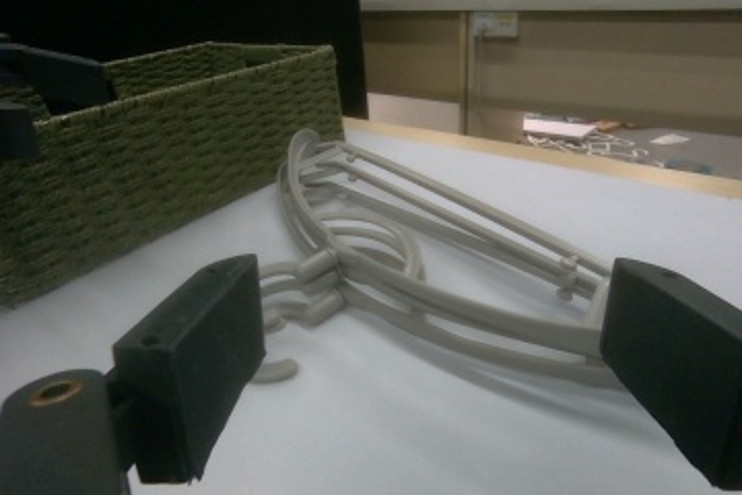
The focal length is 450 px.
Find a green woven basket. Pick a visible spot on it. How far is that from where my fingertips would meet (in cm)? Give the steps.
Where the fingertips would meet: pixel (426, 274), depth: about 11.2 cm
Green woven basket: pixel (153, 157), depth: about 38.7 cm
Ahead = object depth - fingertip depth = 38.7 - 11.2 = 27.5 cm
Right of the fingertips: about -21.4 cm
Down from the fingertips: about -8.5 cm
Total distance = sqrt(ahead^2 + right^2 + down^2) = sqrt(27.5^2 + (-21.4)^2 + (-8.5)^2) = 35.9 cm
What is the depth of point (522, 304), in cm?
29.3
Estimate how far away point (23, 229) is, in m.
0.328
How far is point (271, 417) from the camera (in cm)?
23.5
